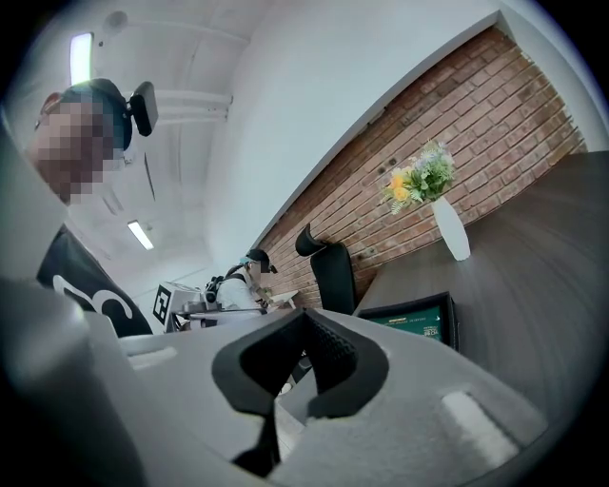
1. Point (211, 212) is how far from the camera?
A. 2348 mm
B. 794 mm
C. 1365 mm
A
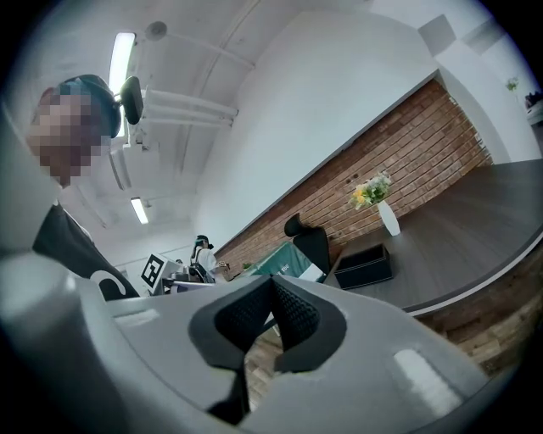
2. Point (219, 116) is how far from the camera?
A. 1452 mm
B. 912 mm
A
